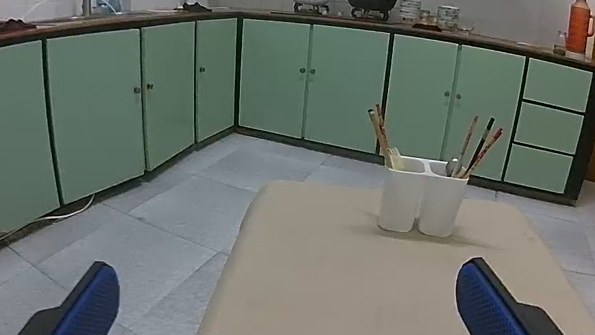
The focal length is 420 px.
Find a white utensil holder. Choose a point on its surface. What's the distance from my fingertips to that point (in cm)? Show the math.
Where the fingertips would meet: pixel (285, 251), depth ≈ 13.1 cm
White utensil holder: pixel (403, 187), depth ≈ 70.7 cm
Forward = object depth - fingertip depth = 70.7 - 13.1 = 57.6 cm
Right of the fingertips ≈ 20.2 cm
Down from the fingertips ≈ 4.5 cm
Straight-line distance = √(forward² + right² + down²) = √(57.6² + 20.2² + 4.5²) = 61.2 cm
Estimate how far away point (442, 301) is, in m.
0.56
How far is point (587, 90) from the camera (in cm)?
173.9
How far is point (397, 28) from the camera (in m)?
2.12
